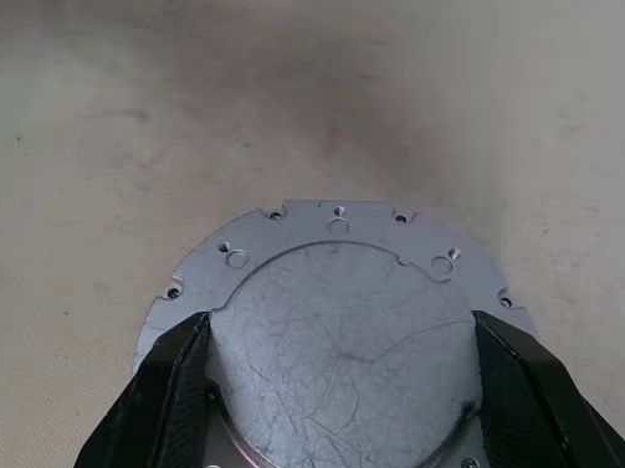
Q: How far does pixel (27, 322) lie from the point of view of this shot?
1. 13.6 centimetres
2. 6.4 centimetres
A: 1.
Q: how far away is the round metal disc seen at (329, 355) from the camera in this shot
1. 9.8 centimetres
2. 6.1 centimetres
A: 1.
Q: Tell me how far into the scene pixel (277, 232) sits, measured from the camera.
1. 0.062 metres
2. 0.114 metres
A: 2.
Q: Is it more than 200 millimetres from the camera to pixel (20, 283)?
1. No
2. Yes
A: 1.
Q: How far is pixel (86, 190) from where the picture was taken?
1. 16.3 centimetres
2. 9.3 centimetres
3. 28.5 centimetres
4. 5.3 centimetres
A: 1.
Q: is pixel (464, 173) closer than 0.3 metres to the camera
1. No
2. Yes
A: 2.
